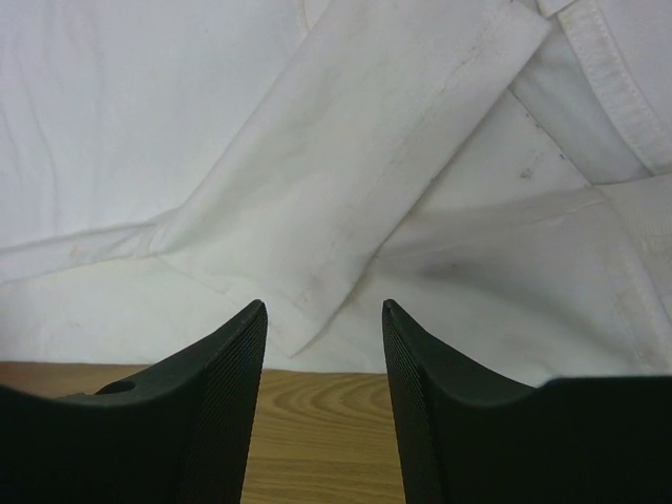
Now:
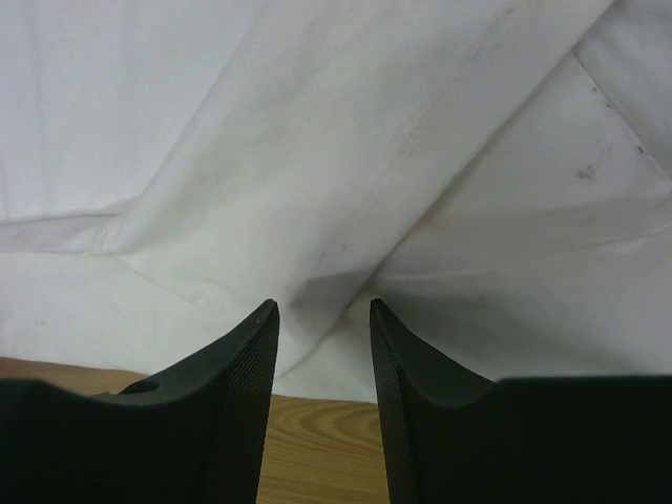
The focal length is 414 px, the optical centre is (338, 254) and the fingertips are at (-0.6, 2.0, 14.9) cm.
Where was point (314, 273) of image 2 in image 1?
[326, 260]
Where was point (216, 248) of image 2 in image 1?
[246, 244]
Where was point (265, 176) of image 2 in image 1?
[289, 183]
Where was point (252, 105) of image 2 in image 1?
[281, 128]
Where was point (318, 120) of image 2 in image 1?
[331, 139]
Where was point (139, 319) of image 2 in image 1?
[172, 314]
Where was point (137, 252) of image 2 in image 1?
[178, 251]
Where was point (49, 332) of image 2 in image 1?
[83, 334]
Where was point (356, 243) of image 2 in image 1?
[359, 233]
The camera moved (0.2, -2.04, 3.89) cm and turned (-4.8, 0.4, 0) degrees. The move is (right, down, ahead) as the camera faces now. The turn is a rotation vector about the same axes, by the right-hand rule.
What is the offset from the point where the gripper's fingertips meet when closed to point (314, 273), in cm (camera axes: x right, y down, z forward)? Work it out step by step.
In image 1: (326, 260)
Lens distortion: small
With the camera's turn undone = (326, 260) rotated by (4.8, -0.4, 0) degrees = (323, 225)
Shift in y = 225 - 273 = -48 px
Pixels from centre = 225 - 254 = -29 px
Depth = (focal length · move down - pixels from centre · move ahead) / shift = (414 · (-2.04) - (-29) · 3.89) / (-48) = (-844.56 - (-112.81)) / (-48) = -731.75 / (-48) = 15.2 cm
Right of the camera = (x - centre x) · depth / focal length = (314 - 338) · 15.2 / 414 = -0.9 cm
Down from the camera = (y - centre y) · depth / focal length = (273 - 254) · 15.2 / 414 = 0.7 cm
From the fingertips = (right, down, depth) - fingertips = (-0.9, 0.7, 15.2) - (-0.6, 2.0, 14.9) = (-0.3, -1.3, 0.3) cm
Between the fingers? maybe
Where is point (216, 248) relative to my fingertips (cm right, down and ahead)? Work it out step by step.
In image 1: (246, 244)
Lens distortion: small
With the camera's turn undone = (246, 244) rotated by (4.8, -0.4, 0) degrees = (242, 209)
Shift in y = 209 - 248 = -39 px
Pixels from centre = 209 - 254 = -45 px
Depth = (focal length · move down - pixels from centre · move ahead) / shift = (414 · (-2.04) - (-45) · 3.89) / (-39) = (-844.56 - (-175.05)) / (-39) = -669.51 / (-39) = 17.2 cm
Right of the camera = (x - centre x) · depth / focal length = (216 - 338) · 17.2 / 414 = -5.1 cm
Down from the camera = (y - centre y) · depth / focal length = (248 - 254) · 17.2 / 414 = -0.2 cm
From the fingertips = (right, down, depth) - fingertips = (-5.1, -0.2, 17.2) - (-0.6, 2.0, 14.9) = (-4.5, -2.2, 2.3) cm
Between the fingers? no
